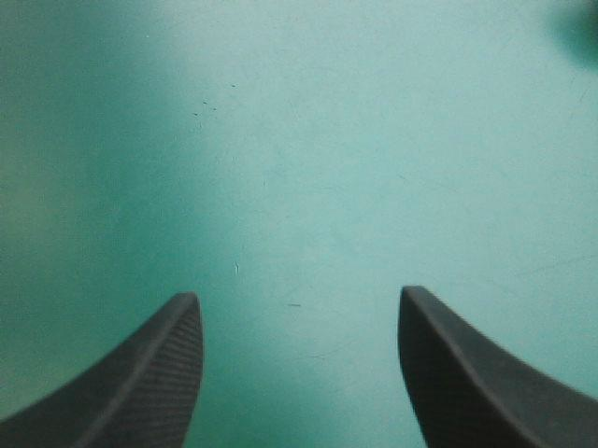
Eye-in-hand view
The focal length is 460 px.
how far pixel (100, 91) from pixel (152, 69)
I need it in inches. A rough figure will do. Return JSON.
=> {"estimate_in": 2}
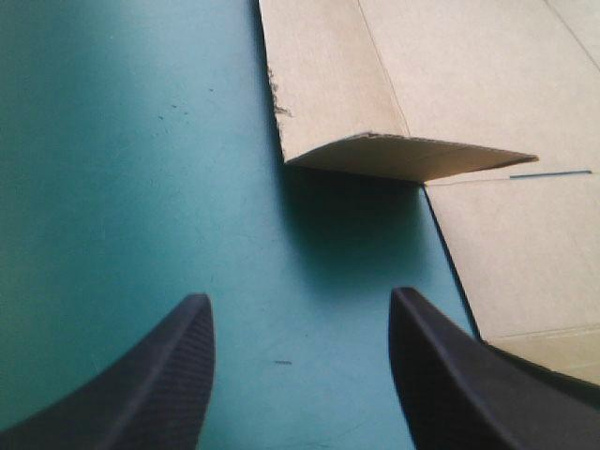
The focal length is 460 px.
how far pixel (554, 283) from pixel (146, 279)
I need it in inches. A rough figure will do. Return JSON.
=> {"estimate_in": 9}
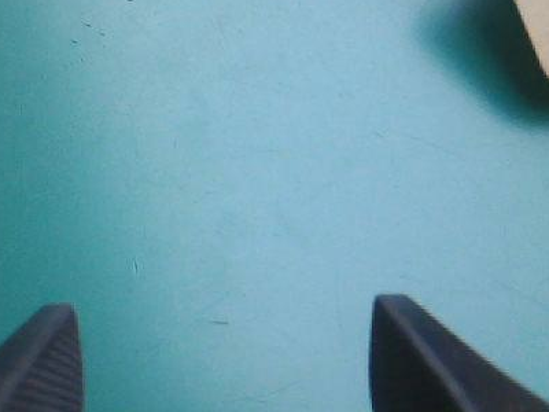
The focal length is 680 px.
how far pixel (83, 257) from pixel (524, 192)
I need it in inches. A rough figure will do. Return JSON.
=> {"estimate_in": 9}
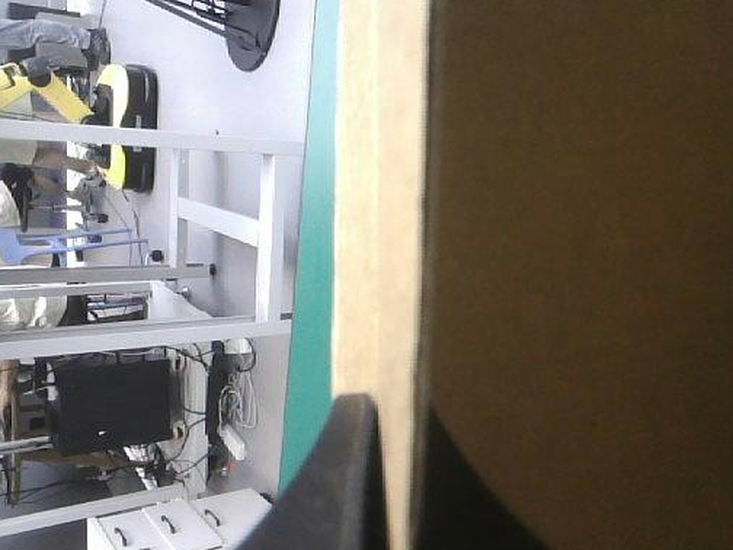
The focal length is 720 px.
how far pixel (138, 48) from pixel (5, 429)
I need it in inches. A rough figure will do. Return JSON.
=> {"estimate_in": 74}
